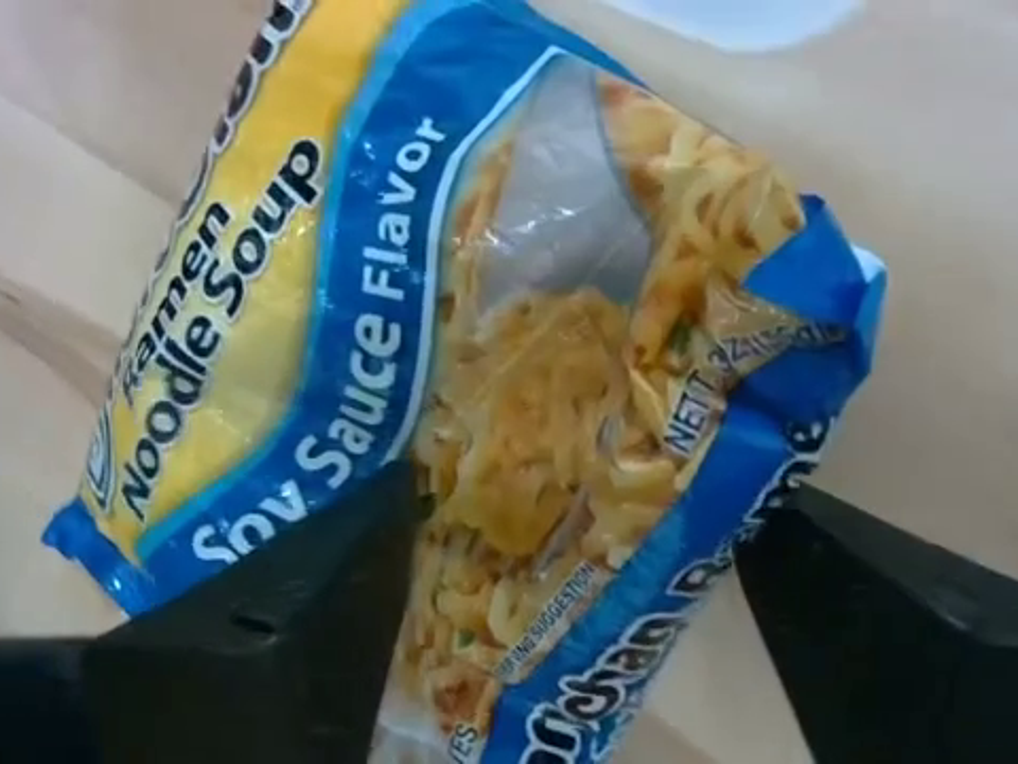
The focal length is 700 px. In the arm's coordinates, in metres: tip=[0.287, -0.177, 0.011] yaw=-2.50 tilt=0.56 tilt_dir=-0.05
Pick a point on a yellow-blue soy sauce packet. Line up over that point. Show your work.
Yellow-blue soy sauce packet: at (488, 361)
Going straight down, the gripper lands at: (591, 495)
Gap right in the picture ≈ -0.007 m
Gap up in the picture ≈ 0.020 m
Picture right, in the arm's axes = (cos(yaw), sin(yaw)) = (cos(-2.50), sin(-2.50)) = (-0.801, -0.598)
Picture up, in the arm's axes = (-sin(yaw), cos(yaw)) = (0.598, -0.801)
Move = gap right × picture right + gap up × picture up = -0.007 × (-0.801, -0.598) + 0.020 × (0.598, -0.801) = (0.018, -0.012) m
Target = tip + move = (0.287, -0.177) + (0.018, -0.012) = (0.305, -0.189) m
Length of the move = √(0.018² + (-0.012)²) = 0.022 m
Lined up before moving (within 0.02 m)? 0.022 ≥ 0.02, so no
